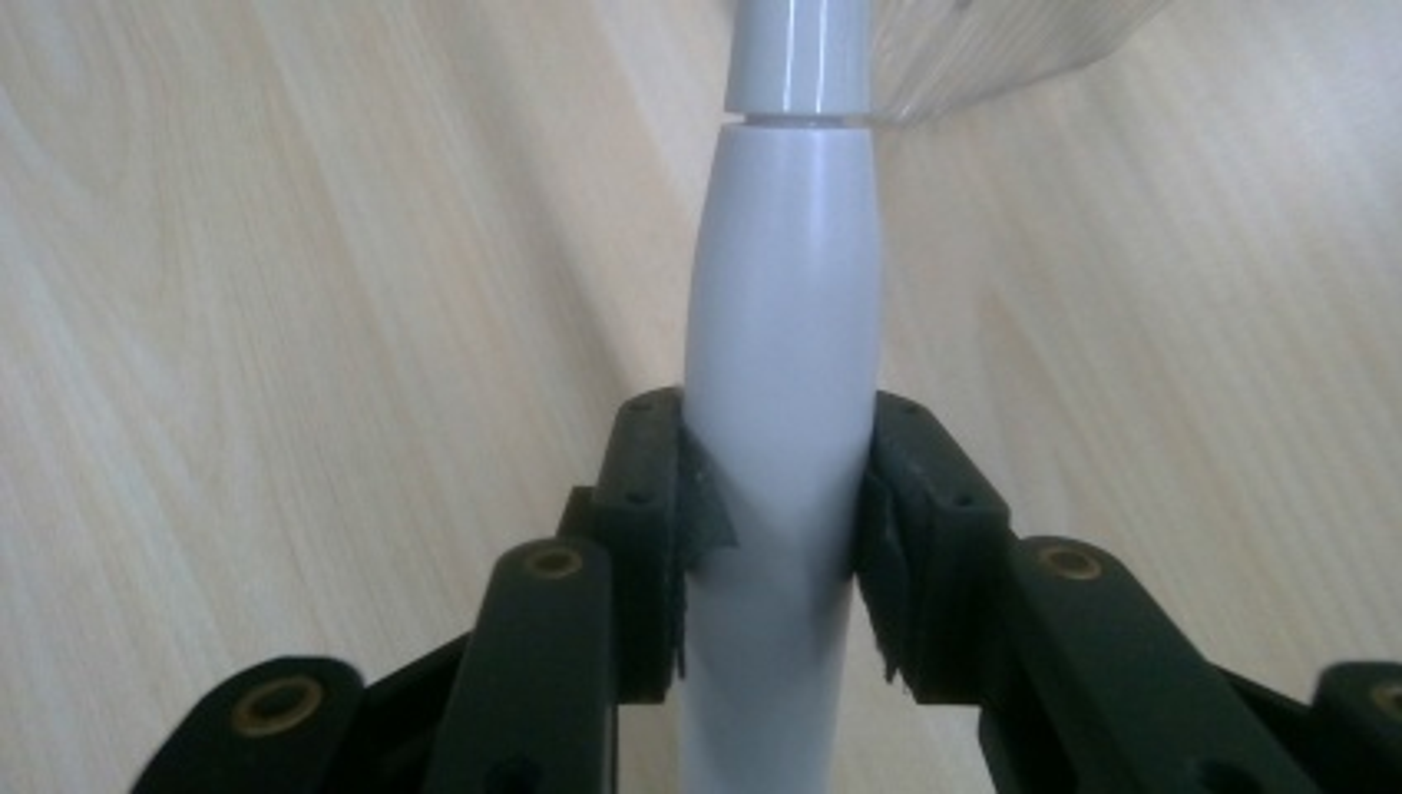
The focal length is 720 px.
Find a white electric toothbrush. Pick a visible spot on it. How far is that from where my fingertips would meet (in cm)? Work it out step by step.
Where the fingertips would meet: at (756, 438), depth: about 11.2 cm
White electric toothbrush: at (785, 279), depth: about 8.1 cm
Ahead = object depth - fingertip depth = 8.1 - 11.2 = -3.1 cm
Right of the fingertips: about 0.1 cm
Down from the fingertips: about -2.0 cm
Straight-line distance = sqrt(ahead^2 + right^2 + down^2) = sqrt((-3.1)^2 + 0.1^2 + (-2.0)^2) = 3.7 cm
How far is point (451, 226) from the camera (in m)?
0.181
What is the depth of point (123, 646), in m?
0.161
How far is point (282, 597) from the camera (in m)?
0.166
